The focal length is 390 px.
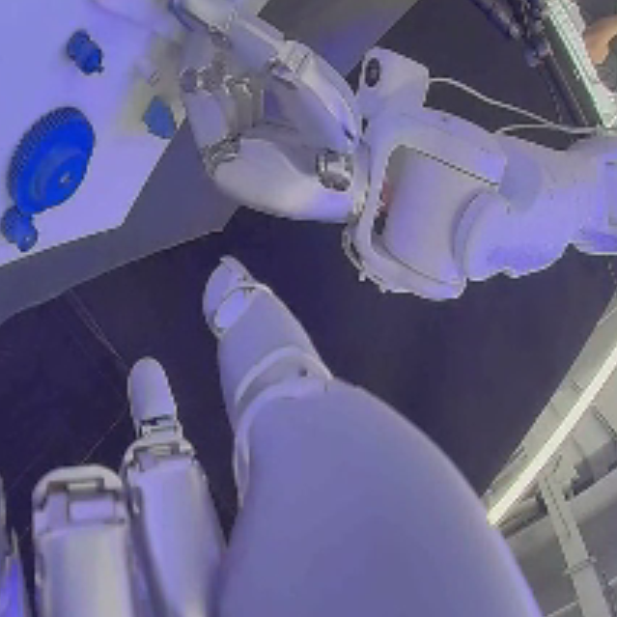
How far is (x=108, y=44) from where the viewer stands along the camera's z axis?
199 millimetres

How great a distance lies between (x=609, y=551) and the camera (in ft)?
6.791

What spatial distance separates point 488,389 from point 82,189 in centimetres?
118.3

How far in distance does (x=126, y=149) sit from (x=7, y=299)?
0.462 feet

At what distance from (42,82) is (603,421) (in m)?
3.540

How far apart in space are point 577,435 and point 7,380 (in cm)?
340.8

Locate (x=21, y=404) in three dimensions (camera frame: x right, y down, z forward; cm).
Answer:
(-57.1, 12.4, 63.5)

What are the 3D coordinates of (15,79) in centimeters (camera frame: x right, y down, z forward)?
(-13.7, -10.1, 15.3)

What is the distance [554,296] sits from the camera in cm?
121.5

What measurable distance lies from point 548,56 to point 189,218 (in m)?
0.664

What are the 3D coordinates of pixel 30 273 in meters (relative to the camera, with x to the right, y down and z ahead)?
(-0.230, -0.036, 0.280)

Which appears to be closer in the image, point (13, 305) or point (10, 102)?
point (10, 102)

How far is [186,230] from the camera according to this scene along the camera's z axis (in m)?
0.597

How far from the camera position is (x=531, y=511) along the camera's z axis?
2479 mm

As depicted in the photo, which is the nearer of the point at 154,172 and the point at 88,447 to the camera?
the point at 154,172

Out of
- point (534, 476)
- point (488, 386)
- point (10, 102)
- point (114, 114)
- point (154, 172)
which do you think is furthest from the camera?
point (534, 476)

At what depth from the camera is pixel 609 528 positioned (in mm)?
2188

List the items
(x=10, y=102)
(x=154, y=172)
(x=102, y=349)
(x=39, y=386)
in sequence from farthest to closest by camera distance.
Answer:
1. (x=102, y=349)
2. (x=39, y=386)
3. (x=154, y=172)
4. (x=10, y=102)

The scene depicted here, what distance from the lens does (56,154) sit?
198mm

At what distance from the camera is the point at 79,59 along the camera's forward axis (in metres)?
0.174

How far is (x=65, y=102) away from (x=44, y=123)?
17mm

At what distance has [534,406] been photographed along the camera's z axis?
1.231m

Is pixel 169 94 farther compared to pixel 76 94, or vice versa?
pixel 169 94
